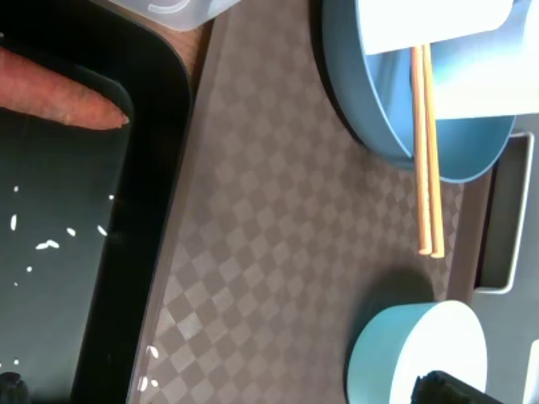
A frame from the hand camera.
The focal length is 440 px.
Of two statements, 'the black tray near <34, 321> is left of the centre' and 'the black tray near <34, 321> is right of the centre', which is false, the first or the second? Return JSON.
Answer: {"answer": "the second"}
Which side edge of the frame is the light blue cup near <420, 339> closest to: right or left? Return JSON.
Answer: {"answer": "right"}
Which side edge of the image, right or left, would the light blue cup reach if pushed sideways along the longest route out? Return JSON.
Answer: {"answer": "left"}
